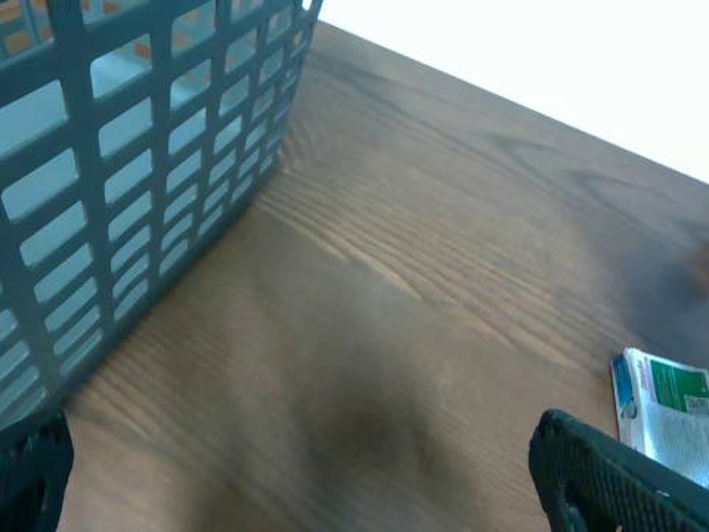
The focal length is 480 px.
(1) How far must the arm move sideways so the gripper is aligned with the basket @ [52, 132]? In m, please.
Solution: Left by 0.067 meters
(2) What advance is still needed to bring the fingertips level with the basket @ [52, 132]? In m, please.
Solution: About 0.064 meters
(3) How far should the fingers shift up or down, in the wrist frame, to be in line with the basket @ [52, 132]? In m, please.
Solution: Up by 0.048 meters
